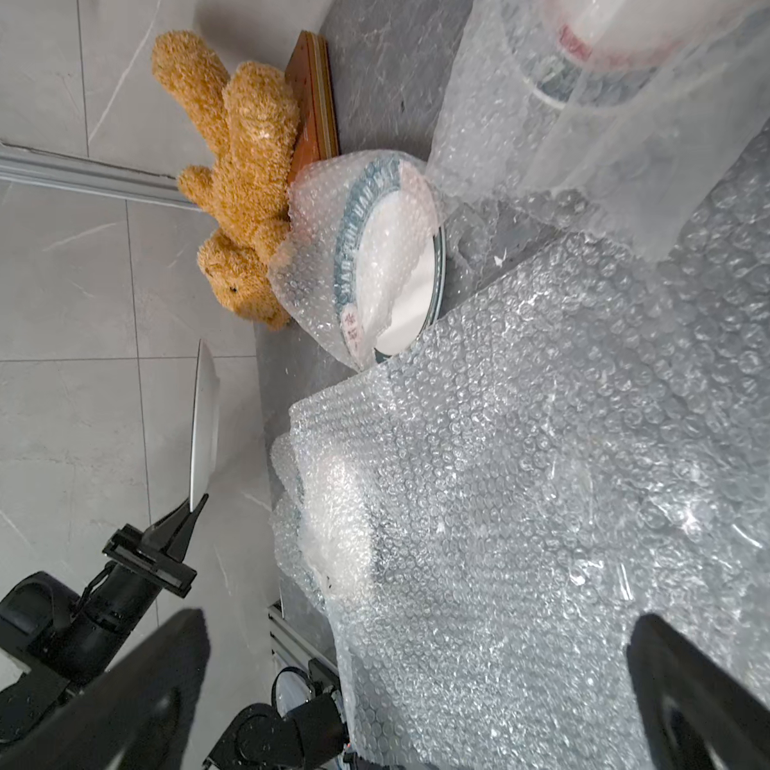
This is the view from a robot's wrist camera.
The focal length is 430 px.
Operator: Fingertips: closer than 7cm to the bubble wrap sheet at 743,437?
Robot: No.
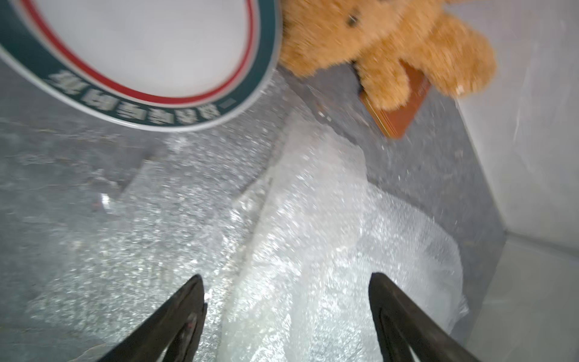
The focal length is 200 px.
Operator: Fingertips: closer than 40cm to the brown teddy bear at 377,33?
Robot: Yes.
